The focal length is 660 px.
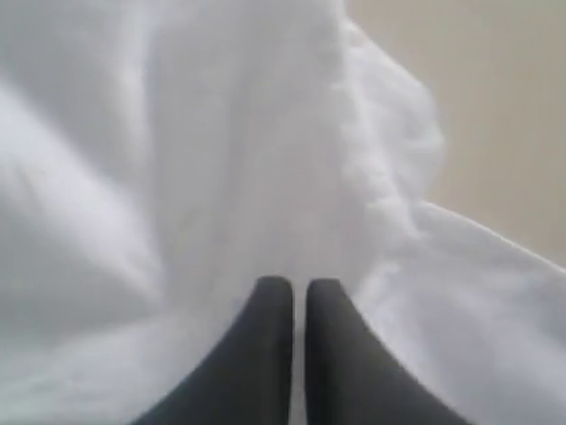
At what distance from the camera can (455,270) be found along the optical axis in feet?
0.714

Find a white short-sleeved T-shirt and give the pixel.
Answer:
[90,157]

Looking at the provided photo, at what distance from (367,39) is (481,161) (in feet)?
0.187

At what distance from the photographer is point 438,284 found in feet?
0.709

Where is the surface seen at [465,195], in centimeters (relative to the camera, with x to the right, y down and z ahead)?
(6.1, -0.6, 22.1)

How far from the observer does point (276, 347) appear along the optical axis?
9.2 centimetres

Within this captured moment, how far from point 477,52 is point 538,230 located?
0.216 feet

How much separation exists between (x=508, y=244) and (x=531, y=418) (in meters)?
0.057

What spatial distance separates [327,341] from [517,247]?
152 mm

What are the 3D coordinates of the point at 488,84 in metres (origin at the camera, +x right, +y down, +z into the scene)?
(0.072, -0.045, 0.229)

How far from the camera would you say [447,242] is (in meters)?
0.217

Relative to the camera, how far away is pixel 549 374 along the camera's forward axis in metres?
0.224

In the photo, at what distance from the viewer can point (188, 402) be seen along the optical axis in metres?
0.079

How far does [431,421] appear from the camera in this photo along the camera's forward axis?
68mm

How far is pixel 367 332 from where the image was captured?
9.3cm
